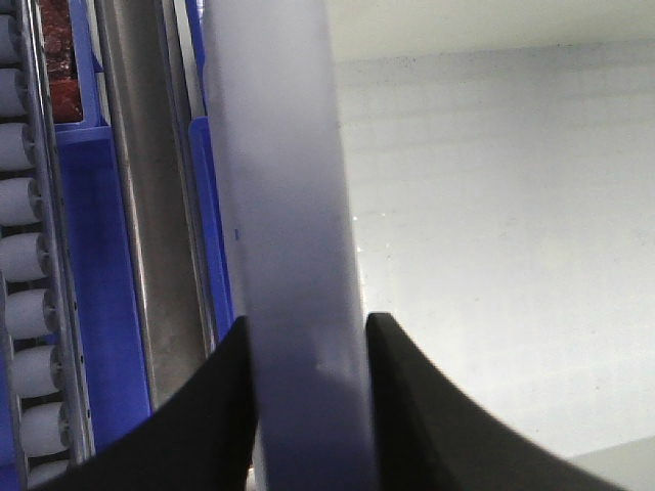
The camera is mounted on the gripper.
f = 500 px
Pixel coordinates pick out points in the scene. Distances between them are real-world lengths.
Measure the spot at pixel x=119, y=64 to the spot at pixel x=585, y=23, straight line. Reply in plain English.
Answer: The direct distance between the spot at pixel x=119, y=64 and the spot at pixel x=585, y=23 works out to 10.6 inches.
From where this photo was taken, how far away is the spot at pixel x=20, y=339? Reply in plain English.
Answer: The spot at pixel x=20, y=339 appears at a camera distance of 12.2 inches.
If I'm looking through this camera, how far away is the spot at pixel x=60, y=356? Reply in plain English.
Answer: The camera's distance to the spot at pixel x=60, y=356 comes out to 12.5 inches.
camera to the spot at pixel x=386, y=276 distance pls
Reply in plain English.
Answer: Relative to the camera, the spot at pixel x=386, y=276 sits at a depth of 11.4 inches.
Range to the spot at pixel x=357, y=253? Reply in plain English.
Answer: Along the camera's viewing axis, the spot at pixel x=357, y=253 is 11.4 inches out.
